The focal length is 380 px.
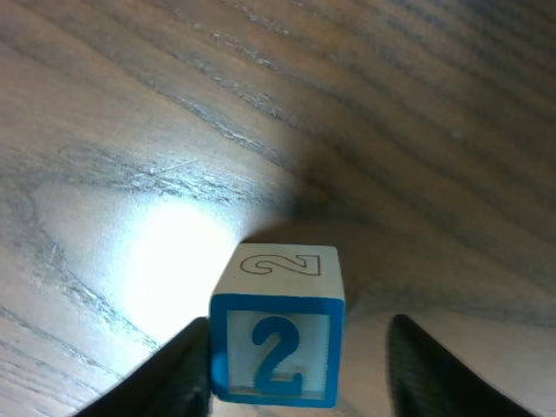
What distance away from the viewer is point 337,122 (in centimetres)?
10.0

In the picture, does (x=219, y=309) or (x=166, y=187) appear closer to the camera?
(x=219, y=309)

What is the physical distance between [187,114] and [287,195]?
0.035m

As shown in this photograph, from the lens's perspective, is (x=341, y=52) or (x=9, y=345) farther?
(x=9, y=345)

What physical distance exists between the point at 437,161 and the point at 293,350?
2.43 inches

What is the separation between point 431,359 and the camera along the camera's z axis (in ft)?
0.231

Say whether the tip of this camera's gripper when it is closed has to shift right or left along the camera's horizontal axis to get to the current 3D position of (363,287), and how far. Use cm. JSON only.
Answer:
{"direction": "right", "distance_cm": 2.1}

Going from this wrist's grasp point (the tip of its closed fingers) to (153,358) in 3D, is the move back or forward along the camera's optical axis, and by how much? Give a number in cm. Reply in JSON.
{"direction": "back", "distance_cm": 2.1}

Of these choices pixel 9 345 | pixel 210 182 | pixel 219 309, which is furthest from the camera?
pixel 9 345

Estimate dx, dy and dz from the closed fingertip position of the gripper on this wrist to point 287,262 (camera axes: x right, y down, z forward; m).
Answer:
(-0.002, -0.020, 0.003)

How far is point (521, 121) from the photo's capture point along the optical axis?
0.312ft

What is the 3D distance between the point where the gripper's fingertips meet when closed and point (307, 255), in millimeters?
23

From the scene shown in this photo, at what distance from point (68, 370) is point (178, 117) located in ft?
0.306

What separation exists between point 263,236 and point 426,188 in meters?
0.048

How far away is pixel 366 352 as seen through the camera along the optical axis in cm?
11.7

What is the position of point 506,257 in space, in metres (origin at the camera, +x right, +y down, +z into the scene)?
(0.066, 0.014, 0.105)

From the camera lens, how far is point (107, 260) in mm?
116

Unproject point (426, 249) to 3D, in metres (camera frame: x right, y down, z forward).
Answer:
(0.043, 0.012, 0.107)

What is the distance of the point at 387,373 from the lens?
0.389ft

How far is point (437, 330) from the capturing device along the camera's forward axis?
0.371ft

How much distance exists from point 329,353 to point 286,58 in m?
0.073

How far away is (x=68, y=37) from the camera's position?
10.0 centimetres

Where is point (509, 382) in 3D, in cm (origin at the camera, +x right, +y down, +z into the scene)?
(7.4, 5.6, 11.6)

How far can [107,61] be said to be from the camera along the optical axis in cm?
10.1

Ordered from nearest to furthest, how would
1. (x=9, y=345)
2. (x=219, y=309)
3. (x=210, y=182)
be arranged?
(x=219, y=309) → (x=210, y=182) → (x=9, y=345)

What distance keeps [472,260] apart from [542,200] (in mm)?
25

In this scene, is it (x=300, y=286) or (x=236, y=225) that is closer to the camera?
(x=300, y=286)
